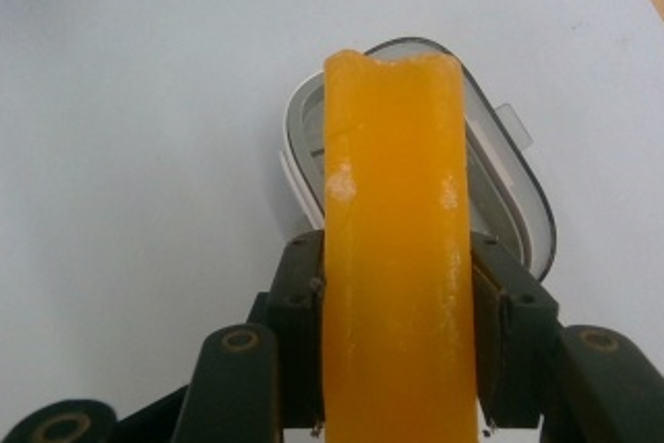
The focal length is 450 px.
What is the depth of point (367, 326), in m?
0.084
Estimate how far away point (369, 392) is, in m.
0.083
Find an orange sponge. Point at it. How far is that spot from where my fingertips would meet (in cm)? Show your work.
Where the fingertips would meet: pixel (388, 276), depth ≈ 11.2 cm
Orange sponge: pixel (396, 263), depth ≈ 8.6 cm
Ahead = object depth - fingertip depth = 8.6 - 11.2 = -2.6 cm
Right of the fingertips ≈ -0.1 cm
Down from the fingertips ≈ -0.4 cm
Distance = sqrt(ahead^2 + right^2 + down^2) = sqrt((-2.6)^2 + (-0.1)^2 + (-0.4)^2) = 2.6 cm
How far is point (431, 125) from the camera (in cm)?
9.0
